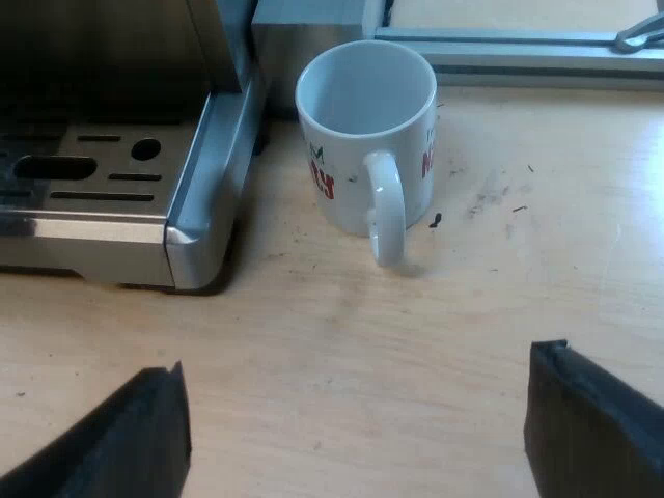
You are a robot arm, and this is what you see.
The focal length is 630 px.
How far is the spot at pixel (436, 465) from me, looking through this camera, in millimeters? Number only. 338
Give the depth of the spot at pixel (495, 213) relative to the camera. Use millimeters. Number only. 427
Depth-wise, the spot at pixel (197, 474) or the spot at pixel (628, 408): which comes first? spot at pixel (628, 408)
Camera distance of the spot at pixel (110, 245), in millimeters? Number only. 381
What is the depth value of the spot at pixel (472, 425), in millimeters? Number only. 348
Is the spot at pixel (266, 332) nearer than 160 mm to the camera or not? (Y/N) N
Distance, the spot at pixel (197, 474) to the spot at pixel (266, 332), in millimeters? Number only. 91
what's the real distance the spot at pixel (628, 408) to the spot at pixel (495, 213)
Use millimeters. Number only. 350
